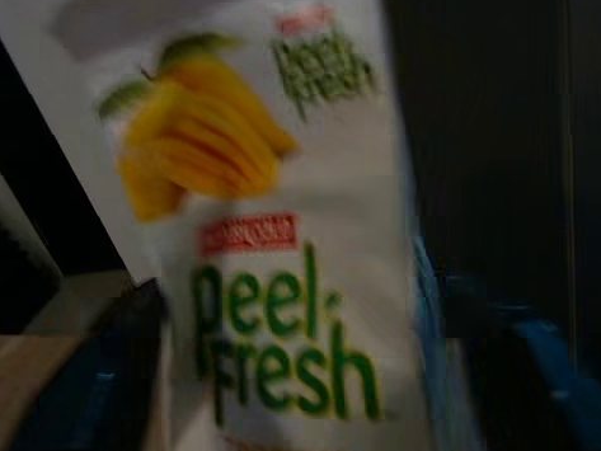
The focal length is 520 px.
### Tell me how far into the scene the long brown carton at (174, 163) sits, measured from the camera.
This image doesn't seem to have a long brown carton in it.

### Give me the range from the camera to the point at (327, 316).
Looks like 9.7 cm.

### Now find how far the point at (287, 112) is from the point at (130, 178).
It comes to 3.6 cm.

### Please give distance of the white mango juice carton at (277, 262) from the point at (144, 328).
Close to 2.7 cm.

